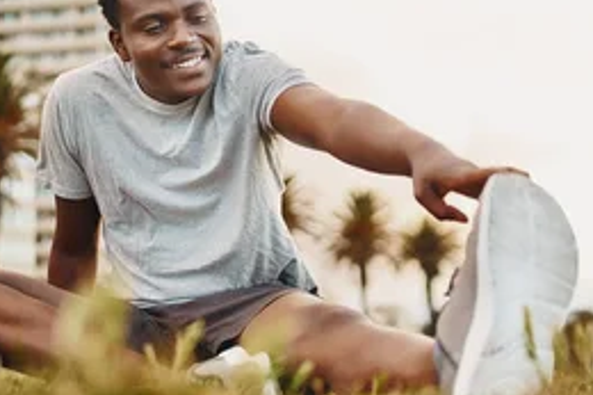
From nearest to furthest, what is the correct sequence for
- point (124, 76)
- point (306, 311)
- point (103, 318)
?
point (103, 318), point (306, 311), point (124, 76)

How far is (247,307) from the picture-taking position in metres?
3.72

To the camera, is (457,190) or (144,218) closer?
(457,190)

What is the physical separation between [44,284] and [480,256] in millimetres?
1668

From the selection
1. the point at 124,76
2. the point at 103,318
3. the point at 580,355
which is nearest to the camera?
the point at 103,318

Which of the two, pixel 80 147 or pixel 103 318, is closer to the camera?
pixel 103 318

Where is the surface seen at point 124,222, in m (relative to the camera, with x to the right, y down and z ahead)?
(-0.53, 0.08, 4.07)

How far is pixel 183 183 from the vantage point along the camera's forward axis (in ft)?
12.8

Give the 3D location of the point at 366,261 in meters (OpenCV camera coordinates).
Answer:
(2.65, 2.44, 51.40)

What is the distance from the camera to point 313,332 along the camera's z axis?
3.38 meters

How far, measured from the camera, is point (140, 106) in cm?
406

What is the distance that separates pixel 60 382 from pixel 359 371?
1.46 meters

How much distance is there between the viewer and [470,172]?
103 inches

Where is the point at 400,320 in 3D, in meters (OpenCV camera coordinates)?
(4.14, 4.94, 54.01)

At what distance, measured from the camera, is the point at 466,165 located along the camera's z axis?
2654mm

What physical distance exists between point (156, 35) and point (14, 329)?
36.8 inches

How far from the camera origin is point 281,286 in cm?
381

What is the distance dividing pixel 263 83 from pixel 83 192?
89cm

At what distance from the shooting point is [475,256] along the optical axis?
2.50 metres

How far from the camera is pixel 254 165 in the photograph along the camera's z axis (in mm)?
3884

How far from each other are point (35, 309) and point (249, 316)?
23.3 inches

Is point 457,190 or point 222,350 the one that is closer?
point 457,190

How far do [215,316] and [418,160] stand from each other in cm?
116
